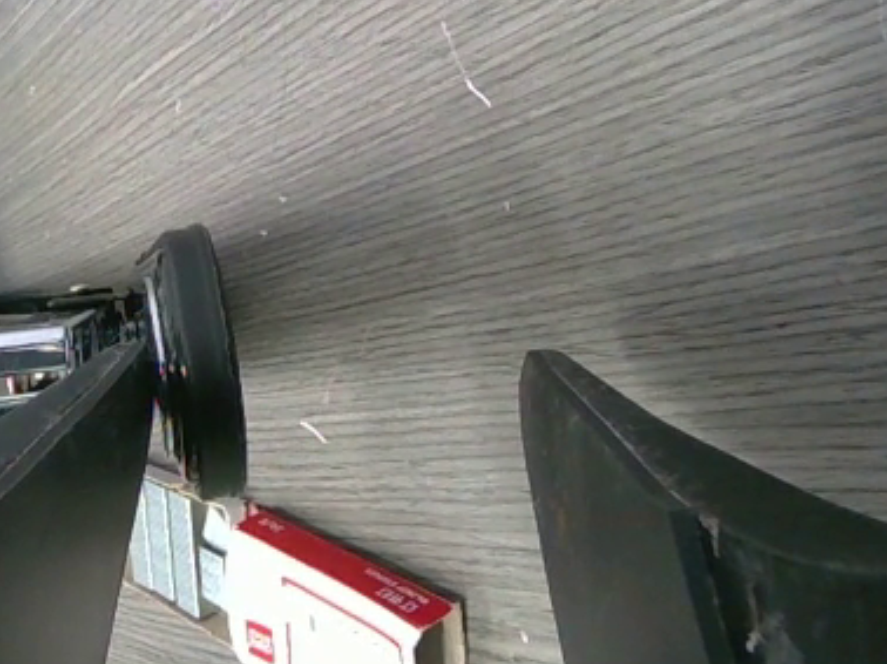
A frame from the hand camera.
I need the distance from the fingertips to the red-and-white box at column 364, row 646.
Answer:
82 mm
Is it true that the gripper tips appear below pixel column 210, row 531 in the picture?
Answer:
no
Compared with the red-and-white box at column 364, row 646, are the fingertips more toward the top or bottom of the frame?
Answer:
top
